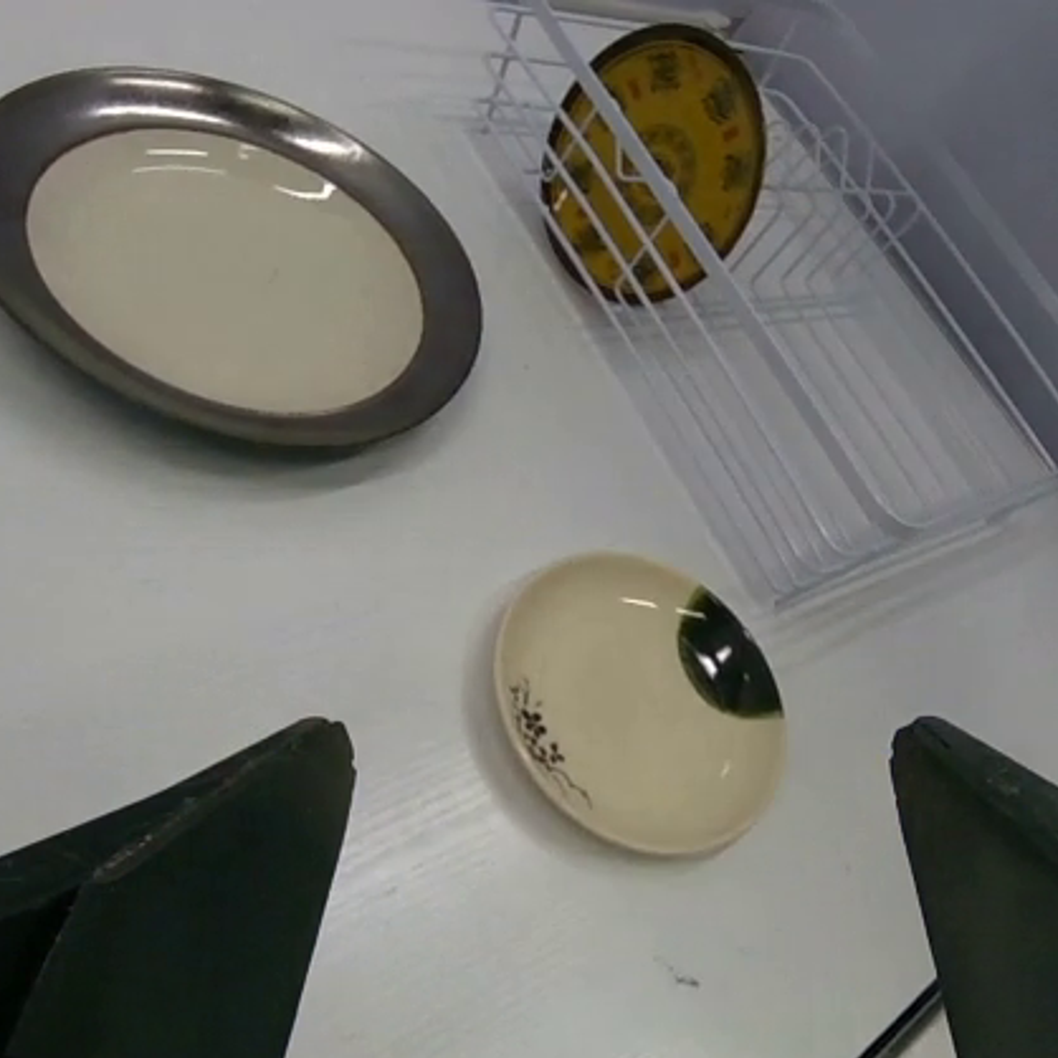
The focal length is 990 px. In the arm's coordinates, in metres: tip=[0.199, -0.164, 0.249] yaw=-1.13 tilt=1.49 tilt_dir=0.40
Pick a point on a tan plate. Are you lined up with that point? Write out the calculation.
Tan plate: pixel (639, 702)
Spot straight below the gripper: (291, 1032)
Gap right in the picture ≈ 0.129 m
Gap up in the picture ≈ 0.160 m
Picture right, in the arm's axes = (cos(yaw), sin(yaw)) = (cos(-1.13), sin(-1.13)) = (0.427, -0.904)
Picture up, in the arm's axes = (-sin(yaw), cos(yaw)) = (0.904, 0.427)
Move = gap right × picture right + gap up × picture up = 0.129 × (0.427, -0.904) + 0.160 × (0.904, 0.427) = (0.200, -0.048) m
Target = tip + move = (0.199, -0.164) + (0.200, -0.048) = (0.399, -0.212) m
Distance to move = √(0.200² + (-0.048)²) = 0.206 m
Lined up (within 0.02 m)? 0.206 ≥ 0.02, so no
